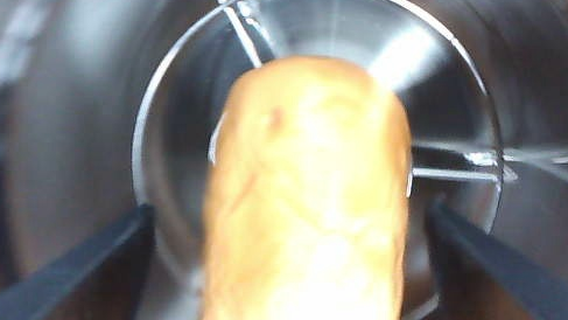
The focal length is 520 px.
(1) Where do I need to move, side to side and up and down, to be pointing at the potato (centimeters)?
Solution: Right 0.3 centimeters, then up 1.1 centimeters
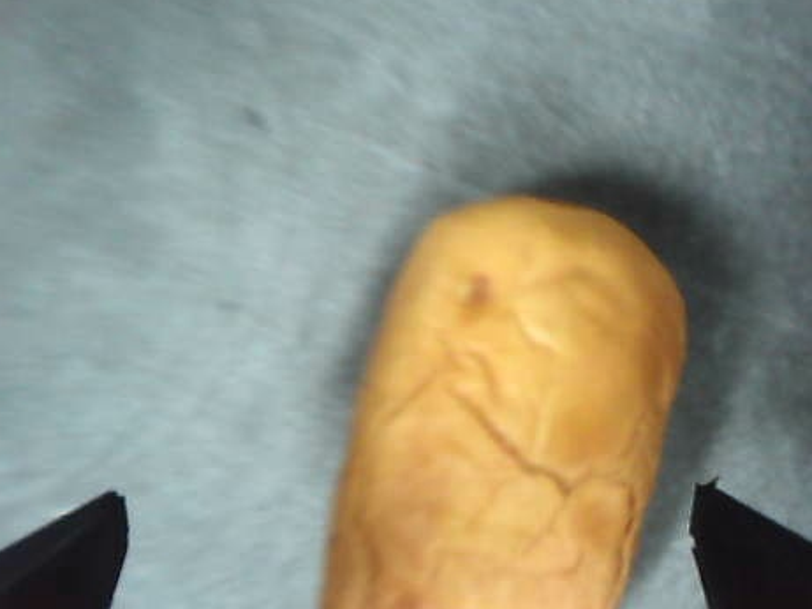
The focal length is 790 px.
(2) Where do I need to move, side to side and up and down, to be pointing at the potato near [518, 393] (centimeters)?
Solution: Right 1.4 centimeters, then up 2.3 centimeters
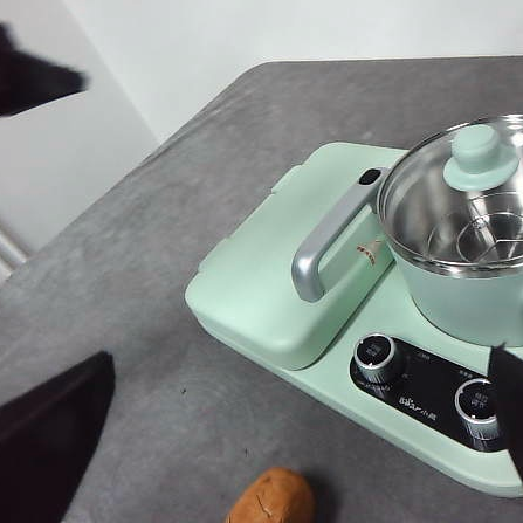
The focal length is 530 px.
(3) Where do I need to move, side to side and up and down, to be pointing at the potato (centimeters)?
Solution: Left 1.5 centimeters, then down 23.8 centimeters
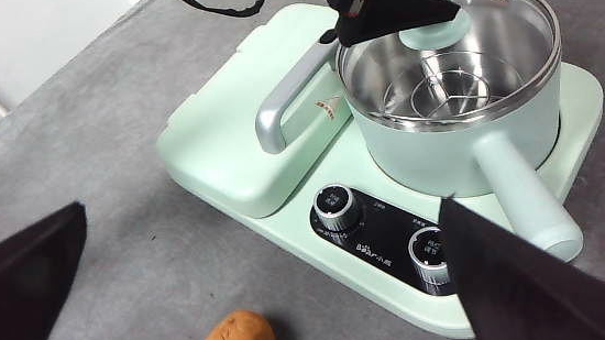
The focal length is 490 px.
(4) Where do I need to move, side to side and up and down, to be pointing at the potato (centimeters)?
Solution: Left 1.4 centimeters, then down 23.6 centimeters
